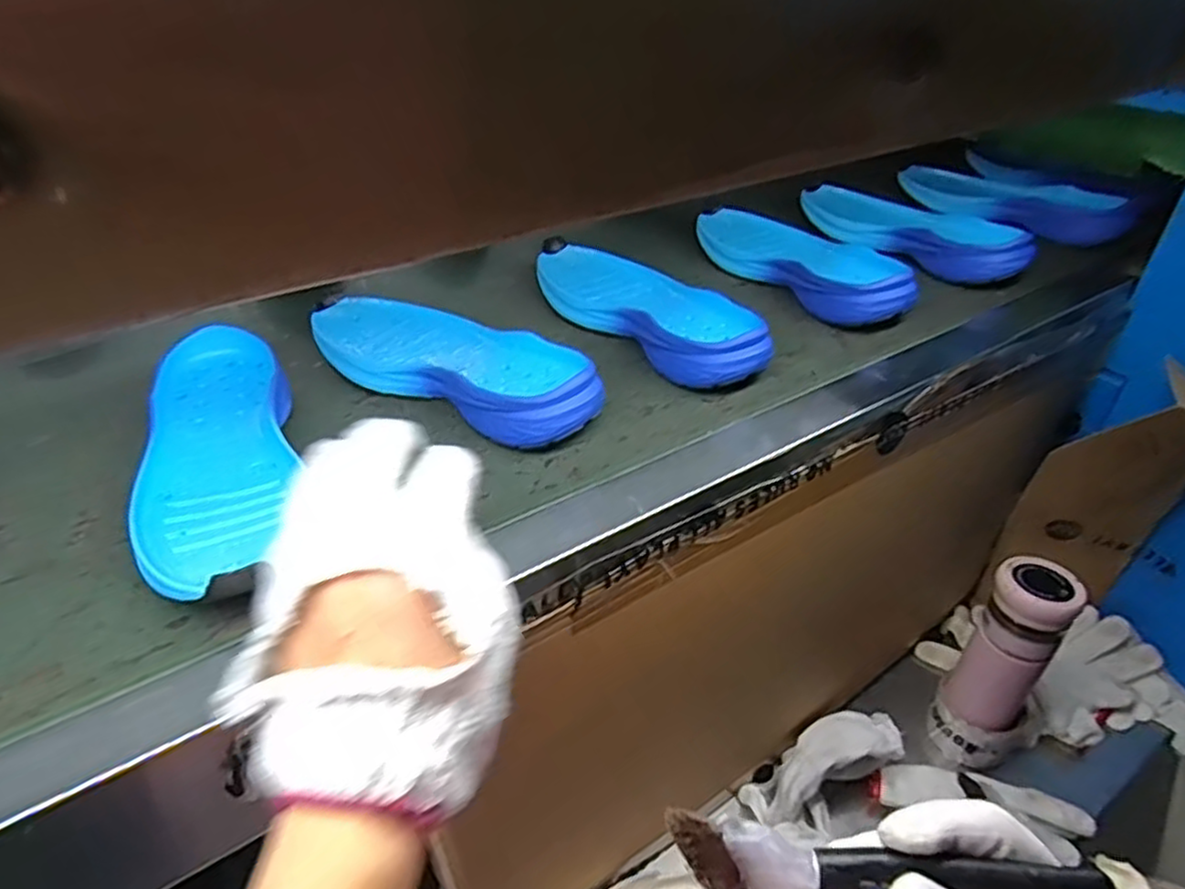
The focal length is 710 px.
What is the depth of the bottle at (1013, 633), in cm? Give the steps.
Edge pixels: (1053, 562), (971, 726)
Physical size ~ 17.5 cm
Size in the image = sqrt((1053 - 971)**2 + (726 - 562)**2) = 183 px
Distance = focal length * physical size / size in the image = 710 * 17.5 / 183 = 67.9 cm
